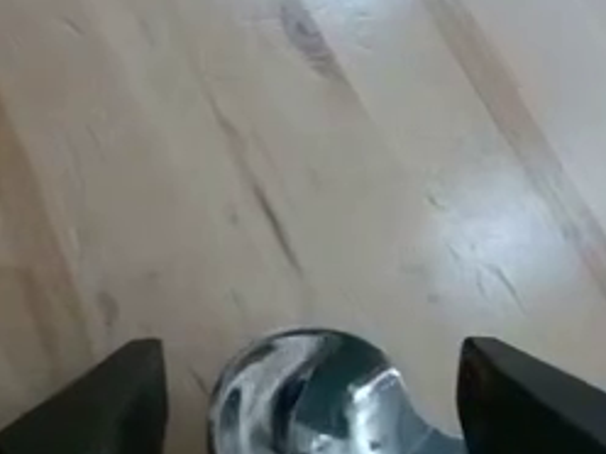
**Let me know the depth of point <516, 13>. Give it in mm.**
170mm or so.

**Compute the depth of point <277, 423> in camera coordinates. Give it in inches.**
4in or so.

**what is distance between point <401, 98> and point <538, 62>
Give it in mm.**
Around 41mm.

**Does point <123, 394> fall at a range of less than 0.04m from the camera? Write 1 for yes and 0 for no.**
0

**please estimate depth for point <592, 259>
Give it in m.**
0.15m or so.

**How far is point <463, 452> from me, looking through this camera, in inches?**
Point <463, 452> sits about 4in away.

